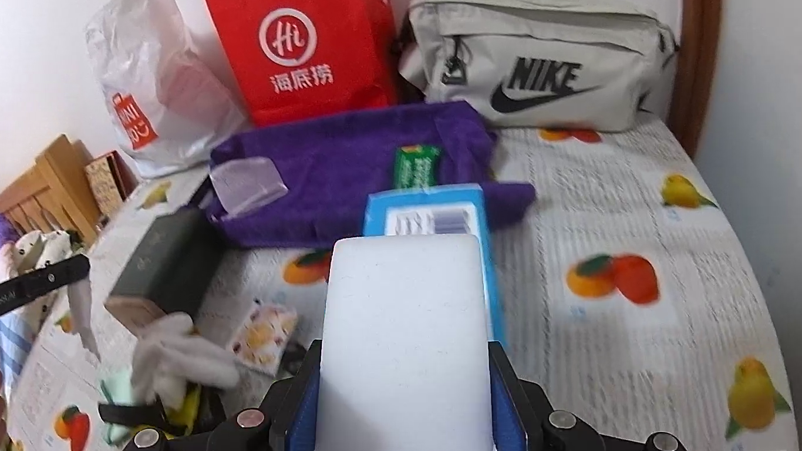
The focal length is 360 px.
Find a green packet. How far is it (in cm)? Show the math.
Location: (414, 169)
Edge pixels: (394, 166), (435, 168)
Apparent size = √((435 - 394)² + (168 - 166)²) = 41 px
True size ≈ 4.6 cm
Distance from the camera = focal length × true size / apparent size = 360 × 4.6 / 41 = 40.4 cm
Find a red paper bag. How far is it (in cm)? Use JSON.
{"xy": [306, 31], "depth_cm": 38.5}
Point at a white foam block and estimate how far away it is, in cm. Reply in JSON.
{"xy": [404, 400], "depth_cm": 9.5}
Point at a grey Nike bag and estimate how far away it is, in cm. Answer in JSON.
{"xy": [547, 60], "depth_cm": 35.7}
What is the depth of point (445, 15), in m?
0.37
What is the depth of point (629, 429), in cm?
18.0
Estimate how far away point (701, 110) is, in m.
0.42
